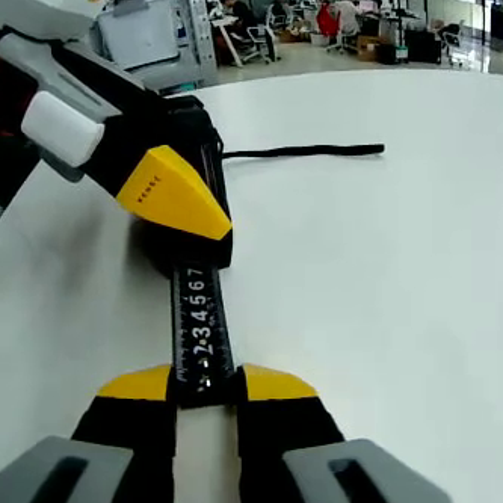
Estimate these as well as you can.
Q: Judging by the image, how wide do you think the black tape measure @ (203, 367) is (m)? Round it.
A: Around 0.02 meters across.
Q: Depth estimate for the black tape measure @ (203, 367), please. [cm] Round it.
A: Estimated at 11 centimeters.
